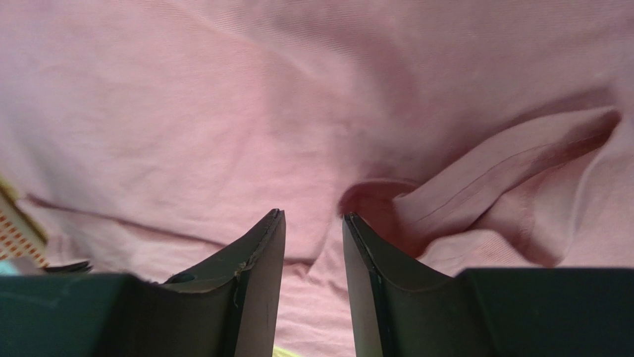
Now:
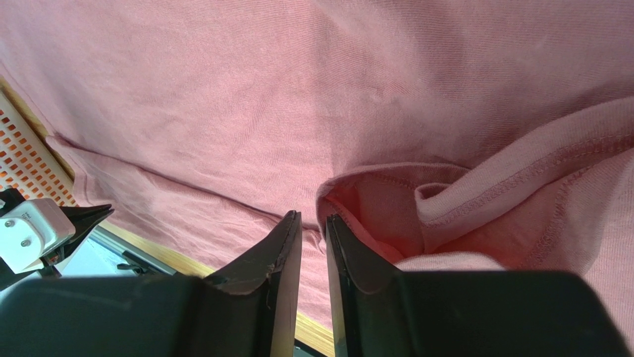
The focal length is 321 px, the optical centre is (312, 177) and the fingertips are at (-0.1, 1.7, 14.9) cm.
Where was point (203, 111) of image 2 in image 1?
[183, 159]
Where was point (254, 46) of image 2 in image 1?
[228, 95]
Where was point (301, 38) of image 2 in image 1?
[271, 84]
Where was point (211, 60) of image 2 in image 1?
[188, 110]
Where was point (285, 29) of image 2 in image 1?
[256, 78]
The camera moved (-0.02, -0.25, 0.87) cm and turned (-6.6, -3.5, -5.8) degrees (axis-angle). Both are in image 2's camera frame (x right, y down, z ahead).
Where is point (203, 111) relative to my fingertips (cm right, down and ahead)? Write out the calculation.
Same point in image 1: (183, 159)
Lens distortion: small
Without the rotation = (183, 159) rotated by (6.6, 3.5, 5.8) degrees = (208, 110)
Disparity in x = 208 - 203 = 5 px, too small to triangulate
Depth by eye ~ 21.5 cm
Right of the camera = (x - centre x) * depth / focal length = (203 - 312) * 21.5 / 321 = -7.3 cm
Down from the camera = (y - centre y) * depth / focal length = (111 - 177) * 21.5 / 321 = -4.4 cm
Offset = (right, down, depth) - fingertips = (-7.3, -4.4, 21.5) - (-0.1, 1.7, 14.9) = (-7.2, -6.1, 6.6) cm
Would closing now pinch that exact spot? no
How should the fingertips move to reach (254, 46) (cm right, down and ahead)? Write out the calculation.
Same point in image 1: (228, 95)
Lens distortion: small
Without the rotation = (228, 95) rotated by (6.6, 3.5, 5.8) degrees = (257, 48)
Disparity in x = 257 - 254 = 3 px, too small to triangulate
Depth by eye ~ 15.9 cm
Right of the camera = (x - centre x) * depth / focal length = (254 - 312) * 15.9 / 321 = -2.9 cm
Down from the camera = (y - centre y) * depth / focal length = (46 - 177) * 15.9 / 321 = -6.5 cm
Offset = (right, down, depth) - fingertips = (-2.9, -6.5, 15.9) - (-0.1, 1.7, 14.9) = (-2.8, -8.2, 1.0) cm
Would closing now pinch that exact spot? no
